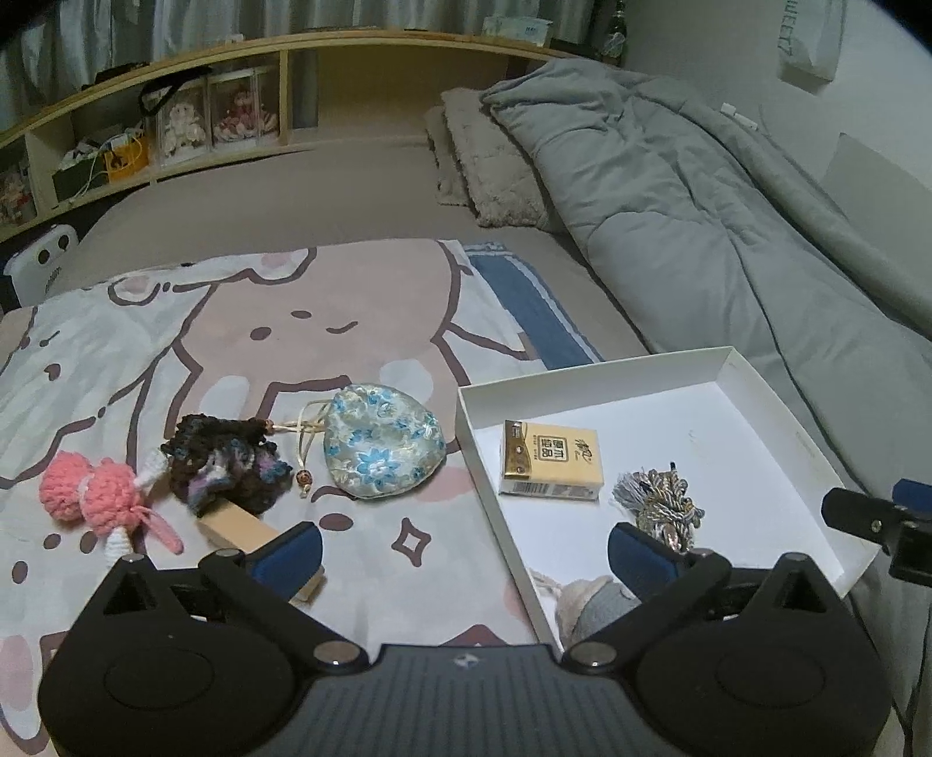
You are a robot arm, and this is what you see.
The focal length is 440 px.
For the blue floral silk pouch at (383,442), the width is 0.090 m.
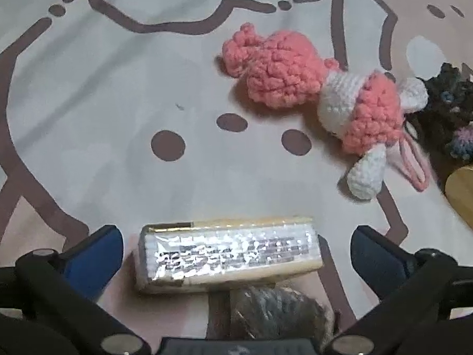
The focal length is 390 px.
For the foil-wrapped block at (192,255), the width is 0.027 m.
